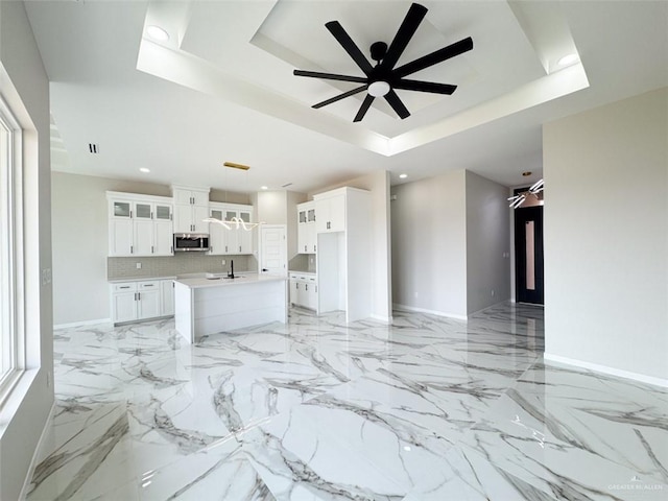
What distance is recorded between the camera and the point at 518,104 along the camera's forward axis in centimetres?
309

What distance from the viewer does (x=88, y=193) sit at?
516cm

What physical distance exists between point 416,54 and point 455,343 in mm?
3551

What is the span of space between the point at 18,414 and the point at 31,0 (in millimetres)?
2369

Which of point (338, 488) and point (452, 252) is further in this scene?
point (452, 252)

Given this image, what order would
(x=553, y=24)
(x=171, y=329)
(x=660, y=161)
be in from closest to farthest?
1. (x=553, y=24)
2. (x=660, y=161)
3. (x=171, y=329)

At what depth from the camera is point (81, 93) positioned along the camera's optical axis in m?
2.62

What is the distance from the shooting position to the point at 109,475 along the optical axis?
1714 millimetres

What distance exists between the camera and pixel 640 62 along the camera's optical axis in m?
2.36

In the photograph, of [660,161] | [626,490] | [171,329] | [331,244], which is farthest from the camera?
[331,244]

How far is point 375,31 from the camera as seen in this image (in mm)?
2256

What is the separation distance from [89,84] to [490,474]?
4.25 meters

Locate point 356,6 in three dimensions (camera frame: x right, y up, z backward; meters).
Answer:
(0.16, 1.75, -2.03)

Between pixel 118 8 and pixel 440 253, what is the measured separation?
5.47m

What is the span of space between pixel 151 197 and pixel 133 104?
3.14 m

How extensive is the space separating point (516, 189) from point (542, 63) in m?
5.09

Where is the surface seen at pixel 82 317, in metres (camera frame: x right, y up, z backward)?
(-4.53, -1.21, -5.09)

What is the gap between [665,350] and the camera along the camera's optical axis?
273 cm

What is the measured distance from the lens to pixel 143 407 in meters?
2.43

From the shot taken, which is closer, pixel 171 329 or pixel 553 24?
pixel 553 24

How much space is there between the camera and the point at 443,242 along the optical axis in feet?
18.5

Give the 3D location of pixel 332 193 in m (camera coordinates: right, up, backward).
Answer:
(-0.03, 1.07, -5.33)

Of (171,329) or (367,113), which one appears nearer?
(367,113)
